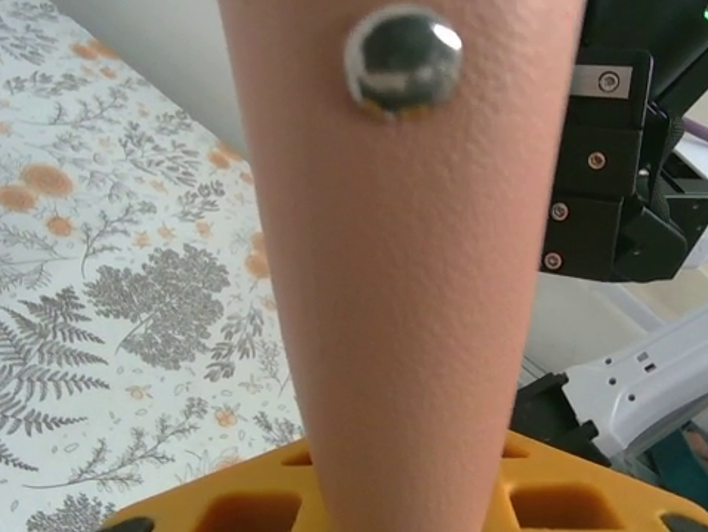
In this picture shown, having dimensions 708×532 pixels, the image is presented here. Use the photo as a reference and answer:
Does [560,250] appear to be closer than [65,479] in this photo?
Yes

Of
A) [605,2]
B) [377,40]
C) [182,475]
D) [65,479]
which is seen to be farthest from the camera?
[182,475]

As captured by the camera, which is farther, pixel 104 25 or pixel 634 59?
pixel 104 25

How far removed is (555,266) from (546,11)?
13.7 centimetres

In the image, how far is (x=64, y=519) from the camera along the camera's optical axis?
0.337 m

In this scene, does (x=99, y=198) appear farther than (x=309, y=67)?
Yes

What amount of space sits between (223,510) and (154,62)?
846 millimetres

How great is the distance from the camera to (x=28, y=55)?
24.49 inches

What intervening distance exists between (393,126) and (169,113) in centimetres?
72.7

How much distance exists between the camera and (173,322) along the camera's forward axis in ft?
1.586

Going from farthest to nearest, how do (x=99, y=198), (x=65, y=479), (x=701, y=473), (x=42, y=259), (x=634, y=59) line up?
(x=701, y=473) → (x=99, y=198) → (x=42, y=259) → (x=65, y=479) → (x=634, y=59)

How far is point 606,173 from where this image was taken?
0.161 metres

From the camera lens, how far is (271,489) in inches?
2.90

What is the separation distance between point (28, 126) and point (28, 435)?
1.027 ft

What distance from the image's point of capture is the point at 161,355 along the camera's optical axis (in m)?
0.454

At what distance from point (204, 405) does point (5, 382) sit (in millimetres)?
130

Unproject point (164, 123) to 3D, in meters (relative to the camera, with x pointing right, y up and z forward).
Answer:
(-0.220, 0.167, 0.686)

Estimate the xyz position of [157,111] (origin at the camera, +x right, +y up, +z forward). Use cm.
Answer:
(-23.2, 18.4, 69.6)

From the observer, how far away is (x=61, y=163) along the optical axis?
1.753 ft

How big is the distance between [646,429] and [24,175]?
54.0cm

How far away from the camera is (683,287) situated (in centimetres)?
75.7

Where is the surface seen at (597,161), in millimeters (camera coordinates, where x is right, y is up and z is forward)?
(71, 30, 163)

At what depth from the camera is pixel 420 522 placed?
55mm
